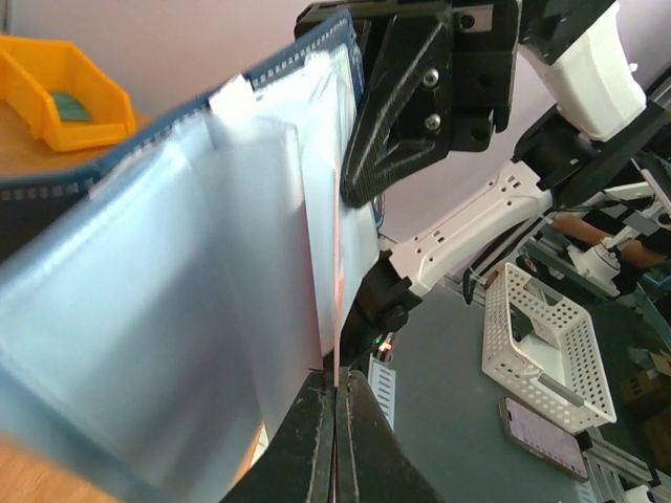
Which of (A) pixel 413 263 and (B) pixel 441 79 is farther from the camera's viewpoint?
(A) pixel 413 263

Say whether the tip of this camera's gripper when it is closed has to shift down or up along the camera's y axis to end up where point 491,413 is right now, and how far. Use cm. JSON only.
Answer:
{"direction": "down", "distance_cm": 22.8}

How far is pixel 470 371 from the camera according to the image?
0.694m

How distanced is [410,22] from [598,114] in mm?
304

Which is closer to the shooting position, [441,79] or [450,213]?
[441,79]

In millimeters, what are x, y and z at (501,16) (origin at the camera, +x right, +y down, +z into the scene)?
(69, -95, 165)

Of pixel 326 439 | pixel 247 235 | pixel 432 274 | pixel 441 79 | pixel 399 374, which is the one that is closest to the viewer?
pixel 326 439

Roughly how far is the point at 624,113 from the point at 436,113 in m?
0.311

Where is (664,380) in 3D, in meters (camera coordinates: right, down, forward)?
(1.899, 0.758, 2.327)

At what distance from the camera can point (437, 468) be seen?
52.4 centimetres

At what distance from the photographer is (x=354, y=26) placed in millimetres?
170

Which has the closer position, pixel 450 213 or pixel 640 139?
pixel 640 139

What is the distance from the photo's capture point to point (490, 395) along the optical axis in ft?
2.218

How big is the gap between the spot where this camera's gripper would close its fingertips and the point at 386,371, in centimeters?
52.8

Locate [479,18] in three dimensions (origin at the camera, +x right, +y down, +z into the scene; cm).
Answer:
(6.1, -9.5, 16.9)

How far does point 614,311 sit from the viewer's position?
330.7 centimetres

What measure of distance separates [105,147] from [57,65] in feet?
0.515

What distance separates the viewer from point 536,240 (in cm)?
129.1

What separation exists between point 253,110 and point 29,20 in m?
0.882

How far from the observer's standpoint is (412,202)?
814mm

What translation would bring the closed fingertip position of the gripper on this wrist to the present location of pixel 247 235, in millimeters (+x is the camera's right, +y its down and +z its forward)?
(-22, -37, 8)

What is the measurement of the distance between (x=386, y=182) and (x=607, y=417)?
2.311 feet

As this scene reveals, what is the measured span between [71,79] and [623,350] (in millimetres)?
3462

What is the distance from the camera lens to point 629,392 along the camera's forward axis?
2.441m

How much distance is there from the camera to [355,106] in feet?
0.500

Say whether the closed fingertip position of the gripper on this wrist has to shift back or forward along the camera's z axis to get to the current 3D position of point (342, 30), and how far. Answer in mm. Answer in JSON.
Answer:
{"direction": "forward", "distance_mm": 38}

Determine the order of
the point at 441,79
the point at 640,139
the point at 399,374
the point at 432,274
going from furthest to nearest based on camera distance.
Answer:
the point at 399,374, the point at 432,274, the point at 640,139, the point at 441,79
